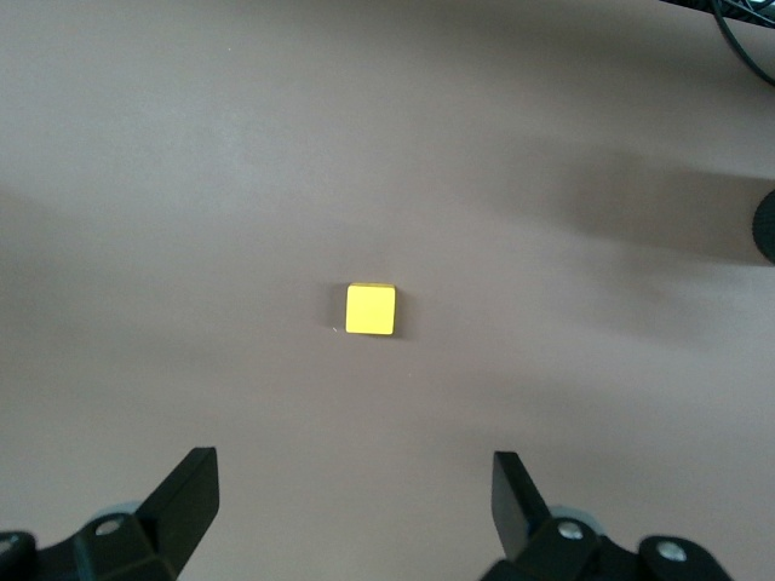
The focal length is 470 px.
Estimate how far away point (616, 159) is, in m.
0.517
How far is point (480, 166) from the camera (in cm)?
52.1
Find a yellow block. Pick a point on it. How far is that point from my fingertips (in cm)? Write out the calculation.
Where the fingertips would meet: pixel (359, 462), depth ≈ 16.4 cm
Yellow block: pixel (369, 299), depth ≈ 49.2 cm
Forward = object depth - fingertip depth = 49.2 - 16.4 = 32.8 cm
Right of the fingertips ≈ -1.1 cm
Down from the fingertips ≈ -5.2 cm
Distance = sqrt(forward^2 + right^2 + down^2) = sqrt(32.8^2 + (-1.1)^2 + (-5.2)^2) = 33.2 cm
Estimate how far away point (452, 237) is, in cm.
52.9
